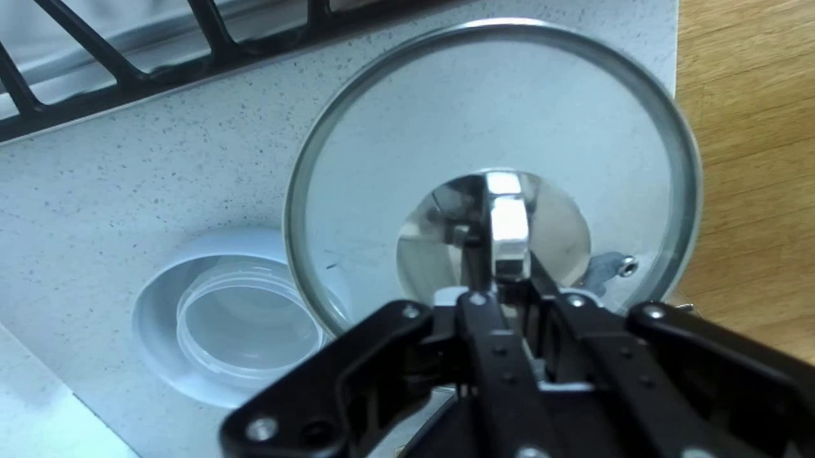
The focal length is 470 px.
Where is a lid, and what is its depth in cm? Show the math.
Pixel: (505, 94)
Edge pixels: (289, 187), (697, 152)
Apparent size = sqrt((697 - 289)^2 + (187 - 152)^2) = 409 px
Actual size: about 17.2 cm
Distance = focal length * actual size / apparent size = 470 * 17.2 / 409 = 19.8 cm
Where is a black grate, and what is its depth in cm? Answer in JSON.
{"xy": [329, 24], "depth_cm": 28.3}
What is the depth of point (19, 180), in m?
0.364
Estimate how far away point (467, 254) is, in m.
0.161
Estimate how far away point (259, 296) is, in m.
0.423
